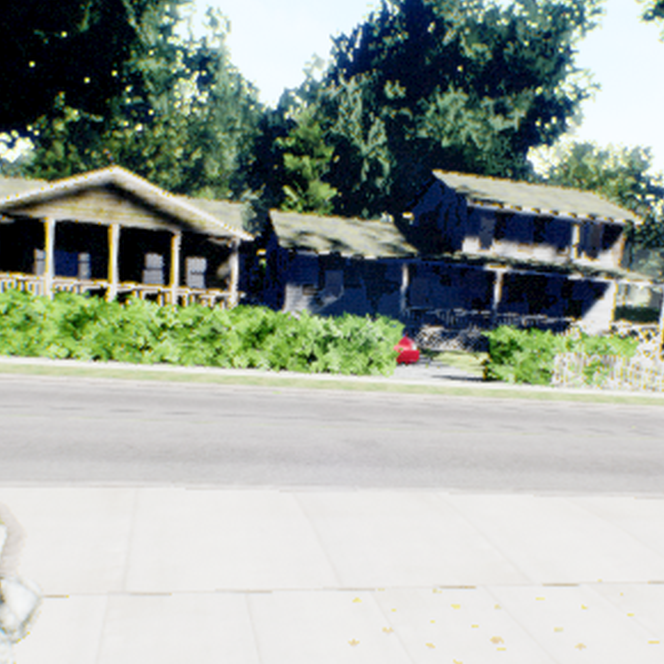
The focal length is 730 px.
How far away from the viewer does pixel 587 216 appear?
4245 centimetres

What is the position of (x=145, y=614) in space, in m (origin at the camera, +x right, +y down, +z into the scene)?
(-1.64, 2.52, 6.37)

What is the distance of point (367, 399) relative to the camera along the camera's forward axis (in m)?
19.5

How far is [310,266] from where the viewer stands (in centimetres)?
4064

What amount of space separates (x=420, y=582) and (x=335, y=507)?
2.37 meters

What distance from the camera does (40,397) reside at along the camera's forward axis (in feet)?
52.8

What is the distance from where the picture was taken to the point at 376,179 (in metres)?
60.0

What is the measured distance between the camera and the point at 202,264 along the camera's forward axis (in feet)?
154

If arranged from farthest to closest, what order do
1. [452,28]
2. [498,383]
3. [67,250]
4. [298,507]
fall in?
[452,28] → [67,250] → [498,383] → [298,507]

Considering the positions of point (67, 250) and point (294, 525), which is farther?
point (67, 250)

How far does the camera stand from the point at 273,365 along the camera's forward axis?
22.9m

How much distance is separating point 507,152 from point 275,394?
1830 inches

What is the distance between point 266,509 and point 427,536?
2113mm

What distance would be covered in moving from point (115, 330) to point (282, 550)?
595 inches

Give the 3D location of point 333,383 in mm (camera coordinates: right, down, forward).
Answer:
(75, 1558, 21147)

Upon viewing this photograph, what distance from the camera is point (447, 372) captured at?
2744cm

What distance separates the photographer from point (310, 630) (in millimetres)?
6270

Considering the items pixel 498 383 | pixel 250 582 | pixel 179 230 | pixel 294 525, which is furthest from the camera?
pixel 179 230

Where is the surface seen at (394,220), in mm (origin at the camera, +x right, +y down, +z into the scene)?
(5945, -9951, 68267)

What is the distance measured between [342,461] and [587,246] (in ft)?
131

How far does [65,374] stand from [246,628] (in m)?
14.0

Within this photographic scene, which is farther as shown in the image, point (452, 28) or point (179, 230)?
point (452, 28)

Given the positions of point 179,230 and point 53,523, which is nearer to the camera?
point 53,523
